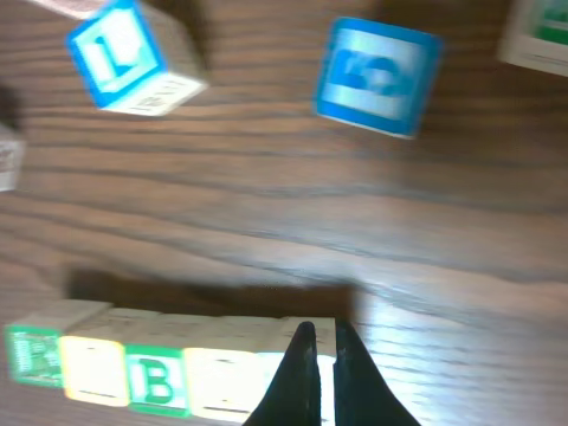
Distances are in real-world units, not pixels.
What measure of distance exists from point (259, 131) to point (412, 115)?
68 mm

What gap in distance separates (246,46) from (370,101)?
6.7 cm

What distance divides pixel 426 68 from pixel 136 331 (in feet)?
0.50

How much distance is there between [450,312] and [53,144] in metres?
0.20

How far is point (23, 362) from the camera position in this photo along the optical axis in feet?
0.60

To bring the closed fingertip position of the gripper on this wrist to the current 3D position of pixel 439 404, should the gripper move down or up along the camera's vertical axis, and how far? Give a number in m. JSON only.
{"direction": "down", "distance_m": 0.045}

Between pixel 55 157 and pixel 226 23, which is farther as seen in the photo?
pixel 55 157

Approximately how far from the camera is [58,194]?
0.20 m

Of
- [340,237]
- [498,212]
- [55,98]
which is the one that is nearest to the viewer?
[498,212]

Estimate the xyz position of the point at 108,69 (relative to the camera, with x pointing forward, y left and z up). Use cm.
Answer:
(14.3, 6.3, 5.2)

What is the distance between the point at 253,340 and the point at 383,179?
0.08 metres

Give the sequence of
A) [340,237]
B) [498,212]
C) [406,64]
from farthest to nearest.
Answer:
1. [340,237]
2. [498,212]
3. [406,64]

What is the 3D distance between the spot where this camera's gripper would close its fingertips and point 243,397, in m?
0.07

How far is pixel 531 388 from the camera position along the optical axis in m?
0.14

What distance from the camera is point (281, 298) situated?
16.9cm

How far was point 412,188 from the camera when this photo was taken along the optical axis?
144mm

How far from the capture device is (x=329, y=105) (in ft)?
0.39

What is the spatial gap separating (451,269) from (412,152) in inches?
1.88

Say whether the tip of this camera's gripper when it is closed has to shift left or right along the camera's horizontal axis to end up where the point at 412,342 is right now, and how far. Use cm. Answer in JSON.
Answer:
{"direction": "right", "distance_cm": 4.5}

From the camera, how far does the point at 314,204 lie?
6.21 inches

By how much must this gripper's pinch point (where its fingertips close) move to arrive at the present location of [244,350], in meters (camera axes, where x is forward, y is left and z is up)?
(0.052, 0.022, -0.018)

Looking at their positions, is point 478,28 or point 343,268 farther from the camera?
point 343,268

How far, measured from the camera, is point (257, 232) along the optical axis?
168 millimetres

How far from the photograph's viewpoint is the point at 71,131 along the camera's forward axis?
191mm

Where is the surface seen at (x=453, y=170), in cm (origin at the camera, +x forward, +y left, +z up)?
(13.8, -6.3, 1.6)

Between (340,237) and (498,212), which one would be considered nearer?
(498,212)

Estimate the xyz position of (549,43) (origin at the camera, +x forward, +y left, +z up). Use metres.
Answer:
(0.099, -0.073, 0.047)
